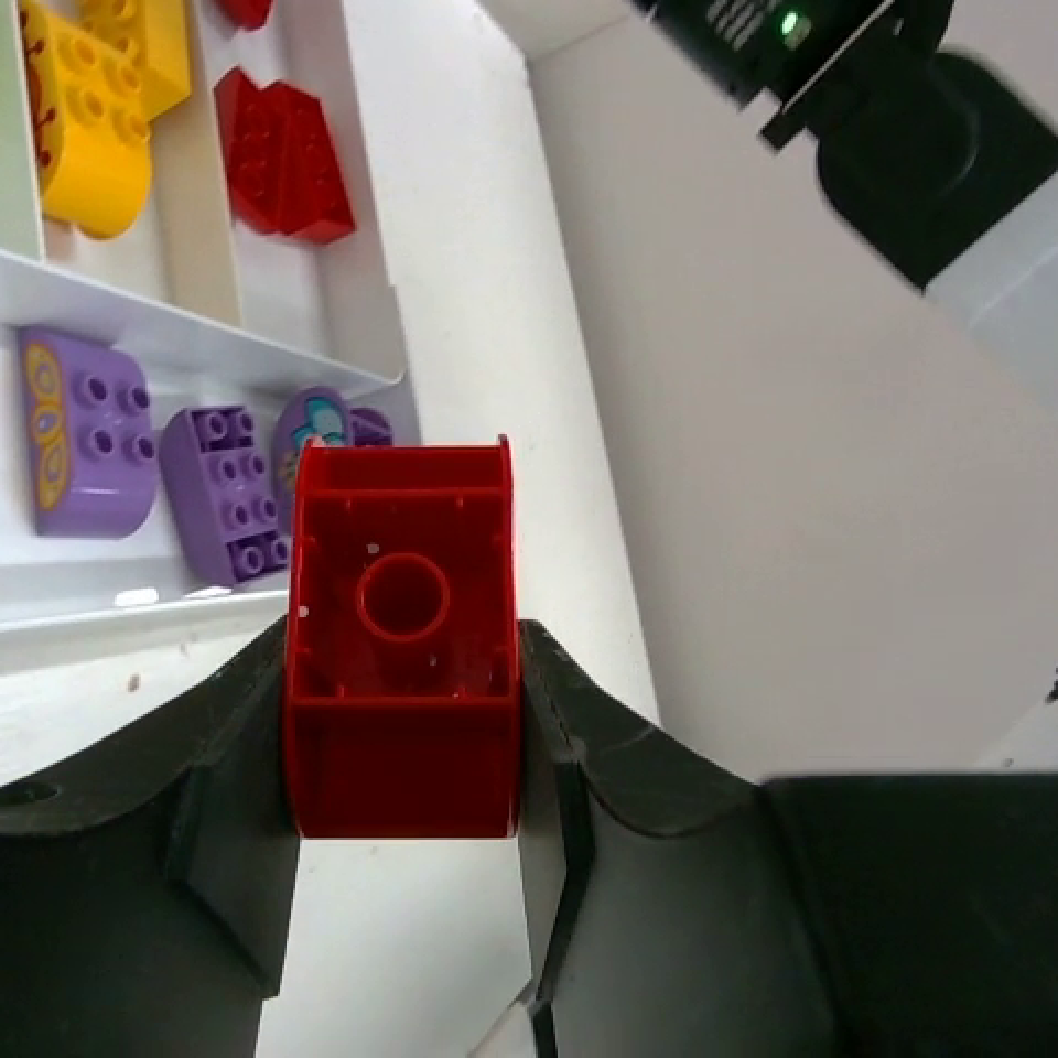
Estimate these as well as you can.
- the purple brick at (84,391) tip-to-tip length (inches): 2.3
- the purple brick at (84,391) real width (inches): 1.4
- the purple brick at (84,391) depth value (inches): 9.8
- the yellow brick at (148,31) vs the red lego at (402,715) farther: yellow brick
